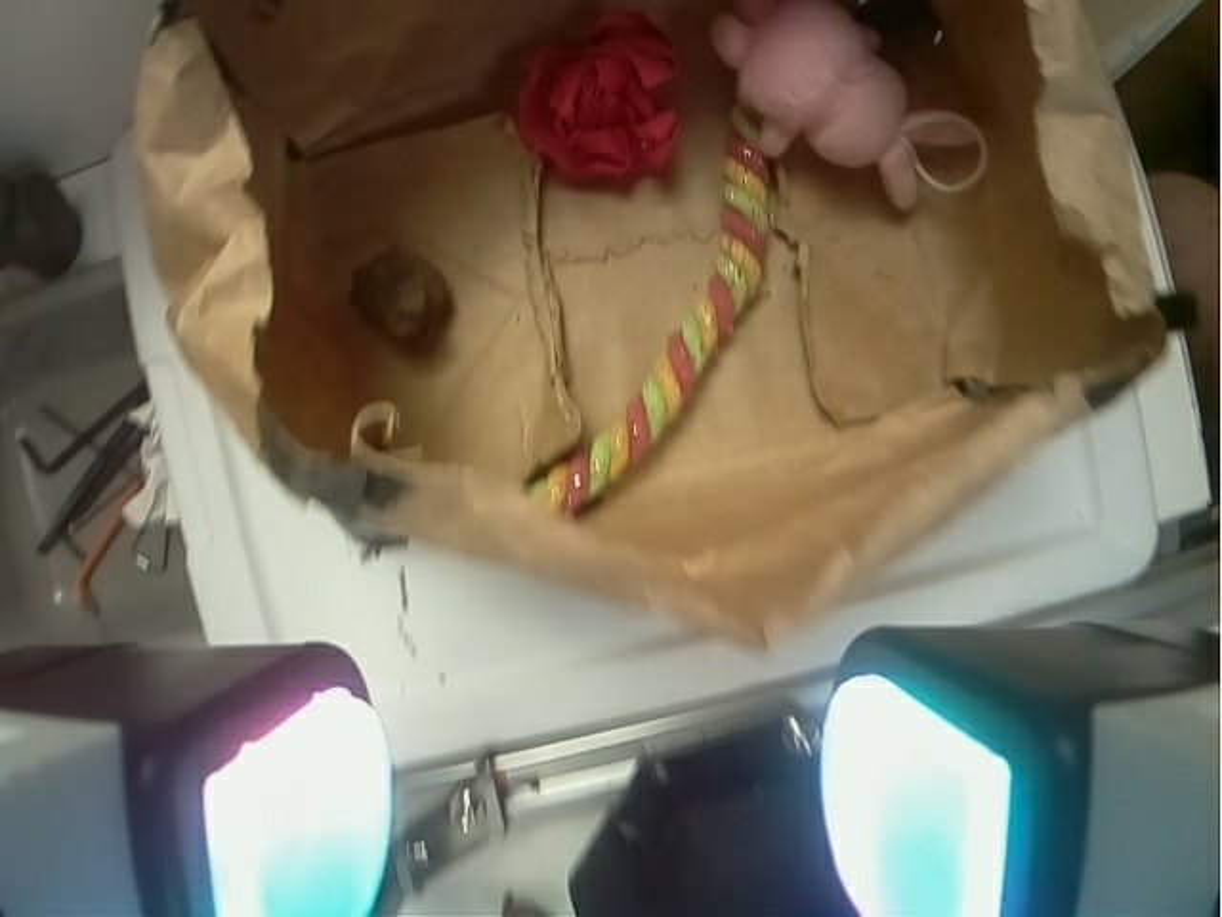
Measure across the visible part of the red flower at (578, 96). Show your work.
Physical size: about 5.2 cm
Edges: (520, 96), (655, 96)
Size in the image = 655 - 520 = 135 px
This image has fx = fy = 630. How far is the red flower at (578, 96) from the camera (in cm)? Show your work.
Depth = focal length * physical size / size in the image = 630 * 5.2 / 135 = 24.3 cm
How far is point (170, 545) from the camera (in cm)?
37.0
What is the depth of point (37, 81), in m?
0.24
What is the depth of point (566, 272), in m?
0.27
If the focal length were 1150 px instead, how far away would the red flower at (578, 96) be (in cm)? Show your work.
Depth = focal length * physical size / size in the image = 1150 * 5.2 / 135 = 44.3 cm
